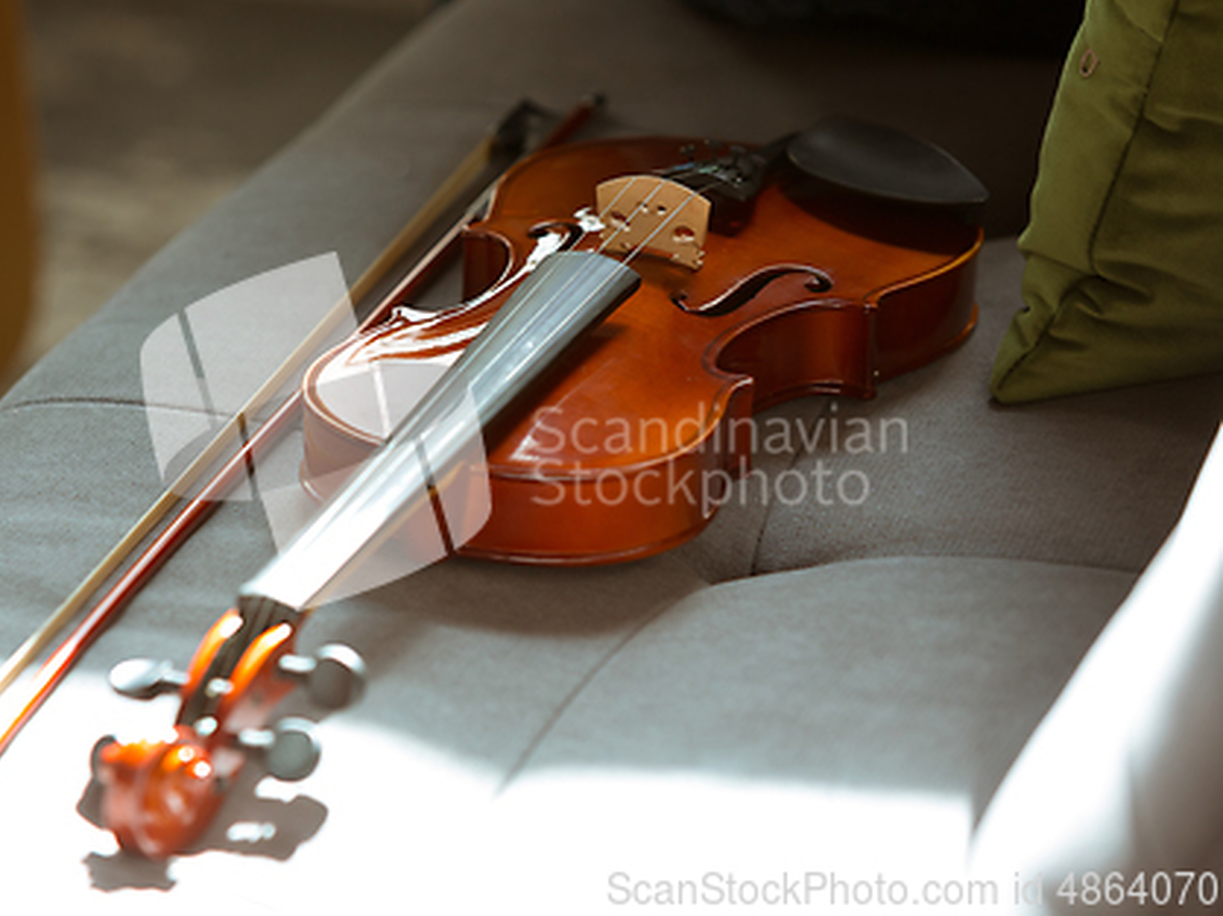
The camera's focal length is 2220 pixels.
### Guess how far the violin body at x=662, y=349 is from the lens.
about 77.8 centimetres

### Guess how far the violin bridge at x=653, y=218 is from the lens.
about 83.8 centimetres

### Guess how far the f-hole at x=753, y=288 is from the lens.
about 83.3 centimetres

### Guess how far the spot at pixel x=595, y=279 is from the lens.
about 78.5 centimetres

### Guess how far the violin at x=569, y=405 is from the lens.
about 74.2 centimetres

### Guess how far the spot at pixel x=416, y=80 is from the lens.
about 111.2 centimetres

